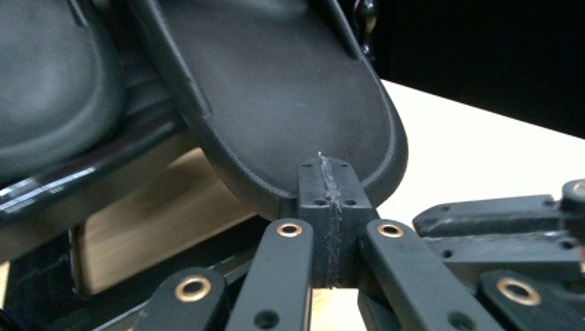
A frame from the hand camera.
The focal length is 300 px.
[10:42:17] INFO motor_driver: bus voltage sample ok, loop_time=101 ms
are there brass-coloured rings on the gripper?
yes, there are brass-coloured rings around holes at its joints.
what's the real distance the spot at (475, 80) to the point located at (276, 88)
1224mm
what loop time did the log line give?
101 ms
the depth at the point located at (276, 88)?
140mm
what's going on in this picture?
a dark robot gripper is reaching toward a smooth black object with a rounded end and a raised rim, with a similar one off to the left.
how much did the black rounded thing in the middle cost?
can't tell from the photo
